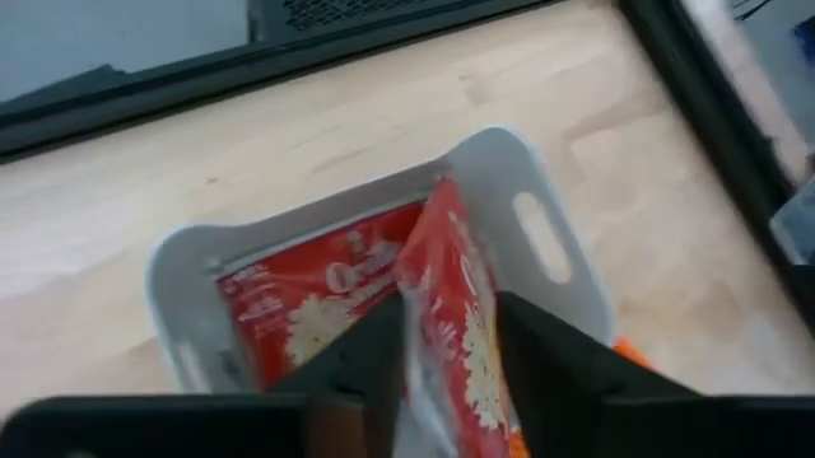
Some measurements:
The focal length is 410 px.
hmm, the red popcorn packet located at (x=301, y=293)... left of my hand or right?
Left
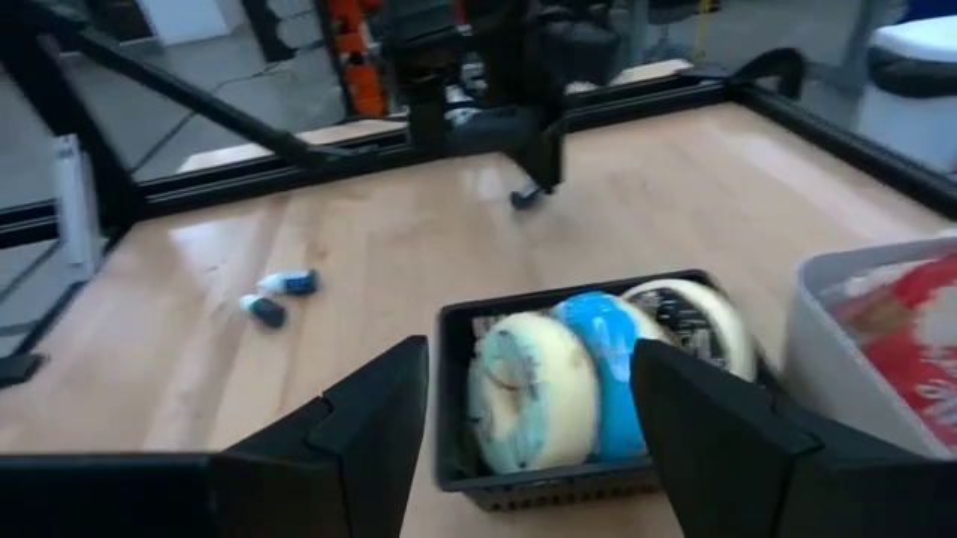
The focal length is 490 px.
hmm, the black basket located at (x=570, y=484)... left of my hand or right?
Right
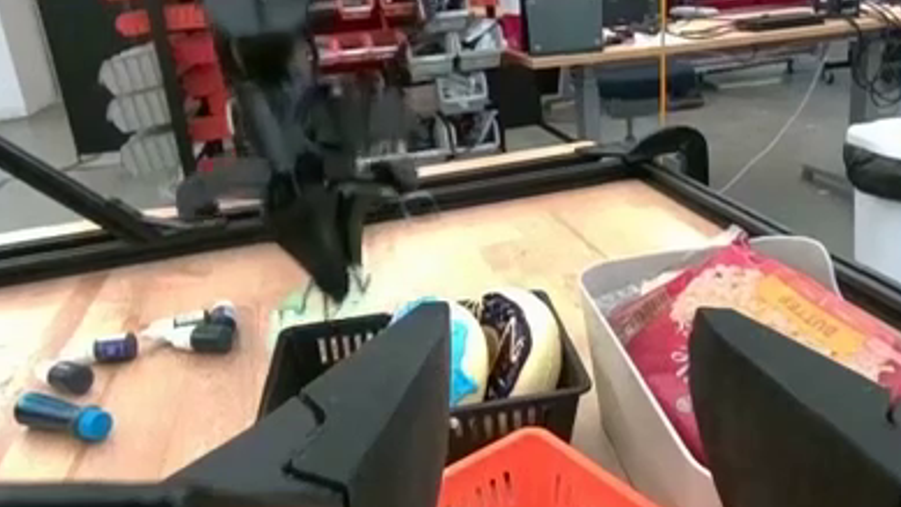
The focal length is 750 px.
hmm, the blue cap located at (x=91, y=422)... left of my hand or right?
Left
